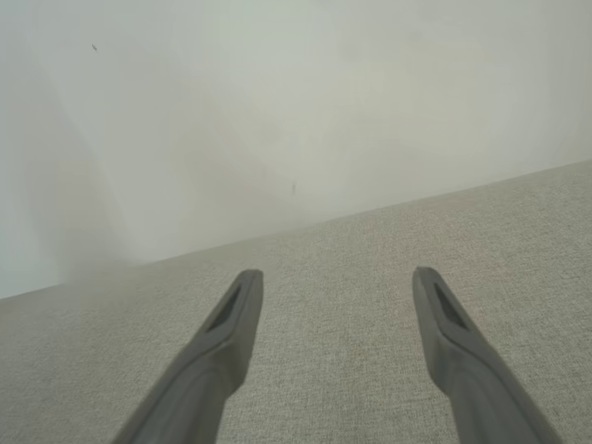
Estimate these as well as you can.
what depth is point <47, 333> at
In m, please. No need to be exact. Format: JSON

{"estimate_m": 0.37}

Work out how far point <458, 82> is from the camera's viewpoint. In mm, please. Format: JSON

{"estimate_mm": 466}

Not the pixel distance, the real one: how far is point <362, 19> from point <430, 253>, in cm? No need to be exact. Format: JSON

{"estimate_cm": 33}

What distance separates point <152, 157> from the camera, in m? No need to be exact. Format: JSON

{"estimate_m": 0.59}

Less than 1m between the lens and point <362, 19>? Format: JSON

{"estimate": true}

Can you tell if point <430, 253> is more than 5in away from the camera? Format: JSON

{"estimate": true}

